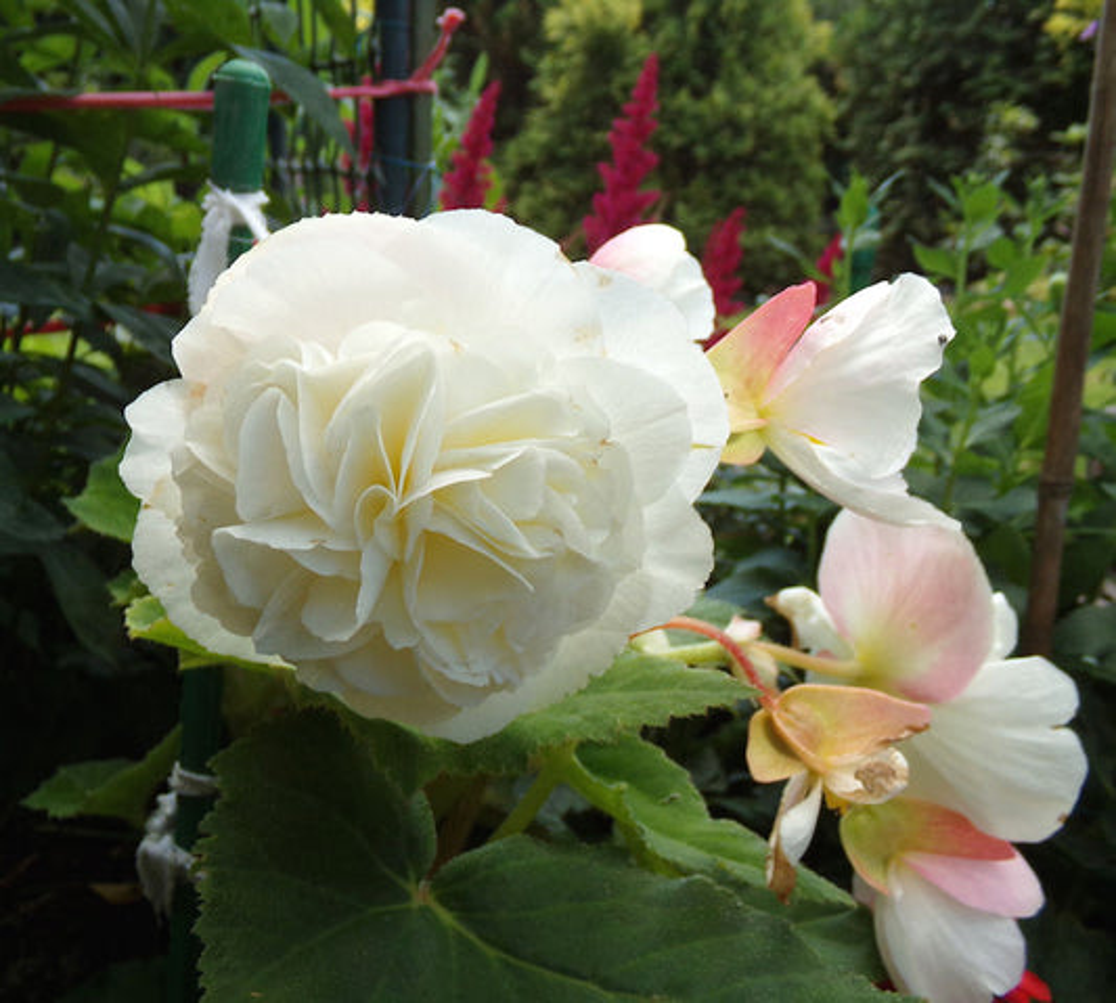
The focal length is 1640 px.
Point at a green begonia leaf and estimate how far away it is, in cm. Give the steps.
Position in the image: (715, 847)
Endpoints: (576, 750), (878, 960)
Size in pixels = sqrt((878 - 576)^2 + (960 - 750)^2) = 368 px
Actual size ≈ 9.3 cm
Distance = focal length * actual size / size in pixels = 1640 * 9.3 / 368 = 41.4 cm
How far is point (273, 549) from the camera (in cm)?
30.2
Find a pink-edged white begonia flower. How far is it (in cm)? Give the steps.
Position in the image: (428, 467)
Endpoints: (122, 463), (712, 467)
Size in pixels = sqrt((712 - 122)^2 + (467 - 463)^2) = 590 px
Actual size ≈ 11.1 cm
Distance = focal length * actual size / size in pixels = 1640 * 11.1 / 590 = 30.9 cm
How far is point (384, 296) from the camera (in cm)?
31.4
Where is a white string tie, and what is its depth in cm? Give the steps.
Position in the image: (162, 842)
Endpoints: (155, 914), (187, 771)
Size in pixels = sqrt((187 - 155)^2 + (914 - 771)^2) = 147 px
Actual size ≈ 4.0 cm
Distance = focal length * actual size / size in pixels = 1640 * 4.0 / 147 = 44.6 cm
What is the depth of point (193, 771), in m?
0.428
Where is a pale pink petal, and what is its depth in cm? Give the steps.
Position in the image: (907, 604)
Endpoints: (840, 514), (966, 683)
Size in pixels = sqrt((966 - 840)^2 + (683 - 514)^2) = 211 px
Actual size ≈ 5.3 cm
Distance = focal length * actual size / size in pixels = 1640 * 5.3 / 211 = 41.2 cm
